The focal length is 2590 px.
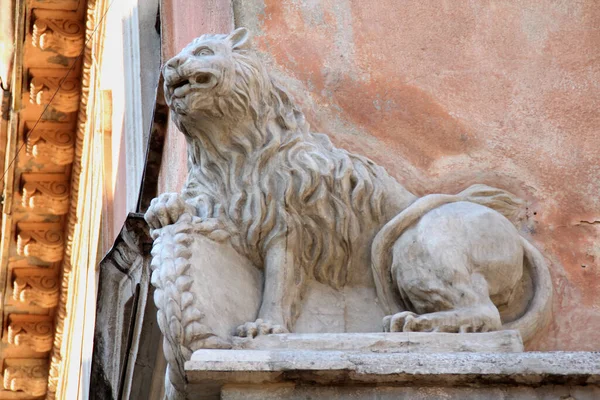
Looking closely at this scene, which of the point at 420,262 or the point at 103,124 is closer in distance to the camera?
the point at 420,262

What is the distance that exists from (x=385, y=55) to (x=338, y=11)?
0.27 meters

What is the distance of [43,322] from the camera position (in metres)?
18.8

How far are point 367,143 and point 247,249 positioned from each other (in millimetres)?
835

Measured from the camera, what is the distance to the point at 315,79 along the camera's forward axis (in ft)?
30.5

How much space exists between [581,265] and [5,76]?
30.5 feet

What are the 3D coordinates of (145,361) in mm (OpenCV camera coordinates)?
(-710, 743, 11923)

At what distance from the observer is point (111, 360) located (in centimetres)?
1316

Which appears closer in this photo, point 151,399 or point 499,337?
point 499,337

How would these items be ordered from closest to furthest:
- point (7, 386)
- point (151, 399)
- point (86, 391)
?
point (151, 399), point (86, 391), point (7, 386)

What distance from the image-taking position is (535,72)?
9.53m

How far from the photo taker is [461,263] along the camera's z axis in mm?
8338

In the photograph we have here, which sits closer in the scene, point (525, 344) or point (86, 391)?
point (525, 344)

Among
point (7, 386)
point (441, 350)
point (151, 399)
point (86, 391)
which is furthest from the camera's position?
point (7, 386)

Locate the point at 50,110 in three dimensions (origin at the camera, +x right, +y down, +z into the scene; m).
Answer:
(-1.74, -0.62, 18.09)

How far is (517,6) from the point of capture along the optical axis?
32.0 feet

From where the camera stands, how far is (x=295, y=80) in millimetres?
9263

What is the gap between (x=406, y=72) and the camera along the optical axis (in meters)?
9.43

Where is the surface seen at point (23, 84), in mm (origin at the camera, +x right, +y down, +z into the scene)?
(-1894, -791, 17759)

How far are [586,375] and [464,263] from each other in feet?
2.51

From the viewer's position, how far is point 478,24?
31.6ft

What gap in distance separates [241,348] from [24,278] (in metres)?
10.8

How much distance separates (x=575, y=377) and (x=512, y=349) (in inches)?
13.2
